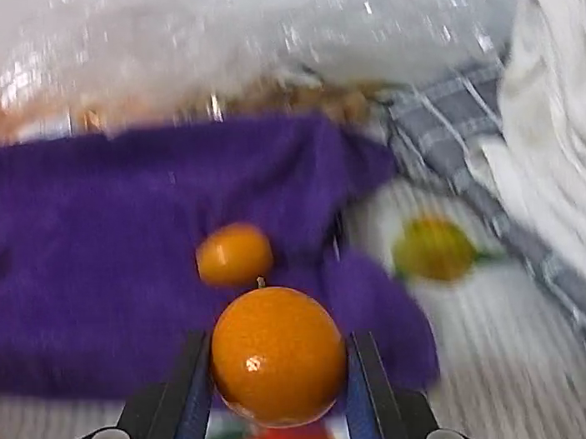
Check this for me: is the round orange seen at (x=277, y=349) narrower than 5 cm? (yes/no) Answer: yes
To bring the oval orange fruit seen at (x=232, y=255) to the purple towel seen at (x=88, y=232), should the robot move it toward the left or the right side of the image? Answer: left
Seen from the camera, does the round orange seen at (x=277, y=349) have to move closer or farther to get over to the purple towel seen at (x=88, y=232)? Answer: farther
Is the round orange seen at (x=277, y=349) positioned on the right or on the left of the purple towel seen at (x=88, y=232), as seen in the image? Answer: right
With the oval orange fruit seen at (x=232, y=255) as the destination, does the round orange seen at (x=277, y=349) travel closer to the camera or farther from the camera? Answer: farther
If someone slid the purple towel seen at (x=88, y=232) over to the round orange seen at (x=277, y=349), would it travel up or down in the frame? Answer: down
